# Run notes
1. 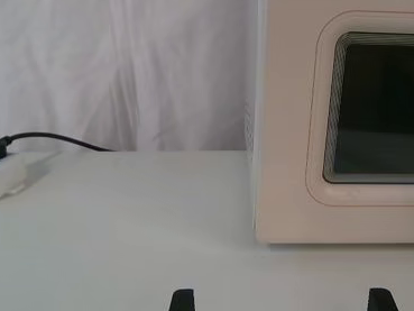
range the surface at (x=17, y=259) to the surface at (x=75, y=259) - 5 centimeters
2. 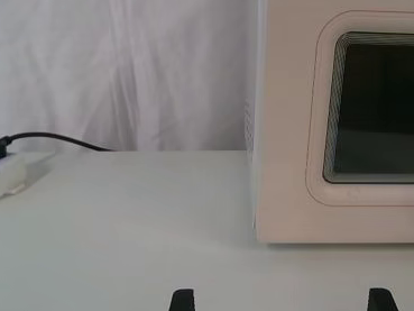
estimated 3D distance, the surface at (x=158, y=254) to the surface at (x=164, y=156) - 23 centimeters
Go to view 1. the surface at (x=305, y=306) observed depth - 33 centimeters
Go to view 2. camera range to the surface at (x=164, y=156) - 62 centimeters
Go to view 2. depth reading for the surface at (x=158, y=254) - 41 centimeters
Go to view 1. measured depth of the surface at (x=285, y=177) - 36 centimeters
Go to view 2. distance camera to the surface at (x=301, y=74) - 33 centimeters
